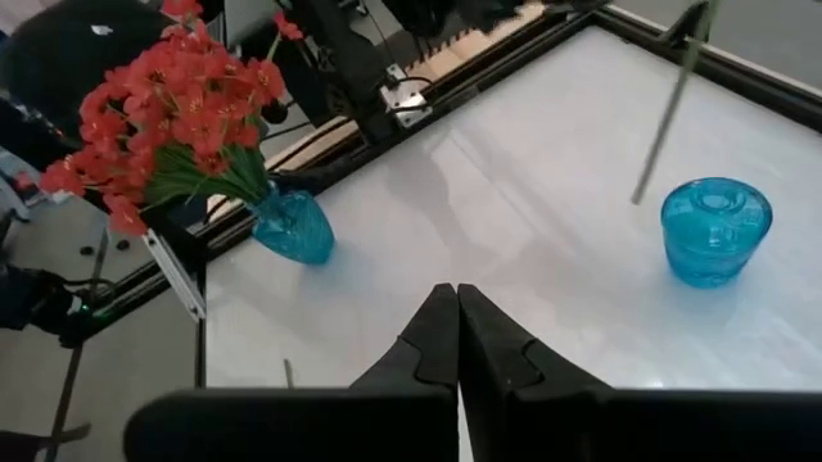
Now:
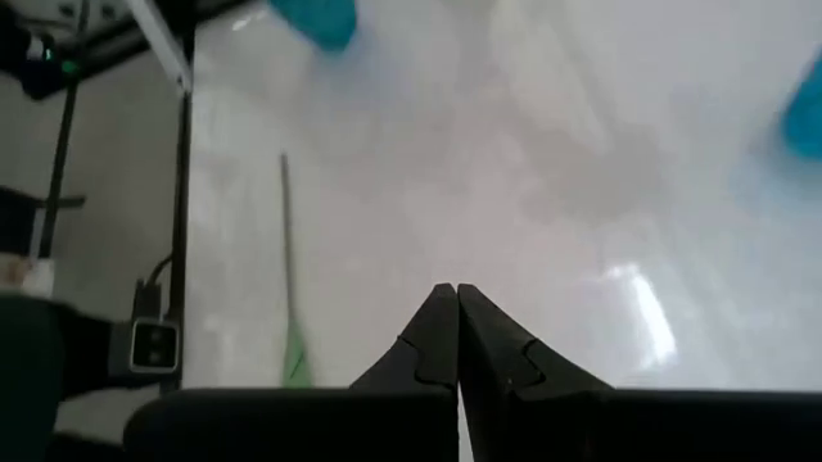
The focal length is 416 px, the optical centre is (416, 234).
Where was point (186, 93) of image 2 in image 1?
[201, 319]
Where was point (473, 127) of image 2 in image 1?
hidden
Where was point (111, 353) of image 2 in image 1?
out of view
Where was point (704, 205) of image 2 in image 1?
[622, 341]
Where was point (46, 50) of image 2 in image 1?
[83, 305]
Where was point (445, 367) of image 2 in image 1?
on the gripper
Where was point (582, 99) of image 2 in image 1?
[512, 273]
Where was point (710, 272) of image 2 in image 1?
hidden
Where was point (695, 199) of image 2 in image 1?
[614, 337]
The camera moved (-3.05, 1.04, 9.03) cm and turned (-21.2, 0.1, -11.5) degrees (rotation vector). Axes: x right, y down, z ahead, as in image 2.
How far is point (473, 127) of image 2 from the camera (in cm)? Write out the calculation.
Same point in image 1: hidden, so can't triangulate
Depth by eye ≈ 36.9 cm
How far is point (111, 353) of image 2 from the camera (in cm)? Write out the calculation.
Same point in image 1: out of view, so can't triangulate
Depth by eye ≈ 34.0 cm
